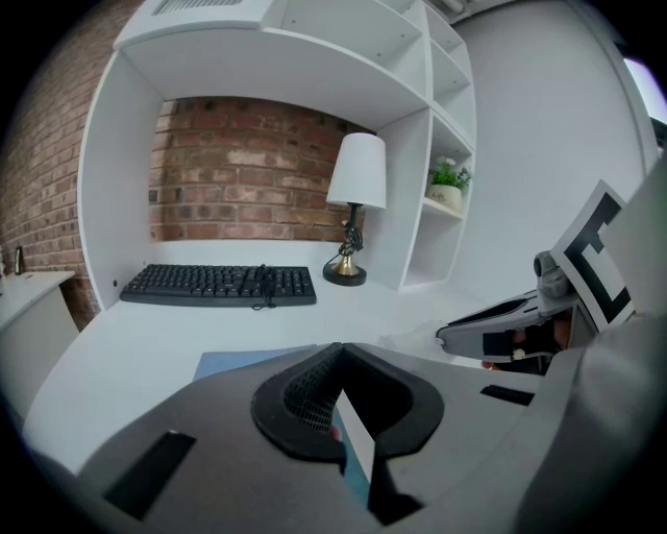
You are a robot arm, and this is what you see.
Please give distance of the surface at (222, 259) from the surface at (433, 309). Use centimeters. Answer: 58.4
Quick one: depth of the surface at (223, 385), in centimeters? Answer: 4.8
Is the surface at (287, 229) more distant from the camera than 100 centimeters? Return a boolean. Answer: false
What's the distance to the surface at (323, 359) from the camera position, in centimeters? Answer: 7.9
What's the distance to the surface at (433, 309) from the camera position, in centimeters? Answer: 34.2
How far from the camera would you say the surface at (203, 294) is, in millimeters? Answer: 233
